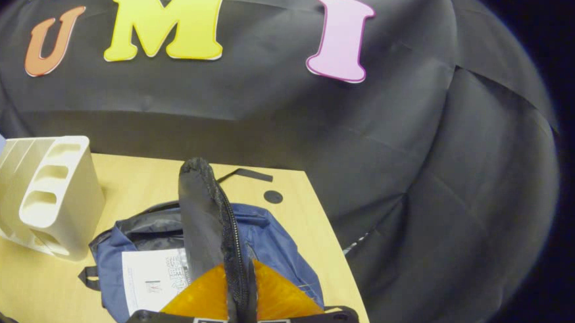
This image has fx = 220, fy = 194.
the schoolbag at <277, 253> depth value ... 15.9 inches
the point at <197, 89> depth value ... 21.1 inches
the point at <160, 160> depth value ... 25.7 inches
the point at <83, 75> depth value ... 15.4 inches
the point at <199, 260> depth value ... 5.5 inches
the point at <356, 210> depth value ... 35.6 inches
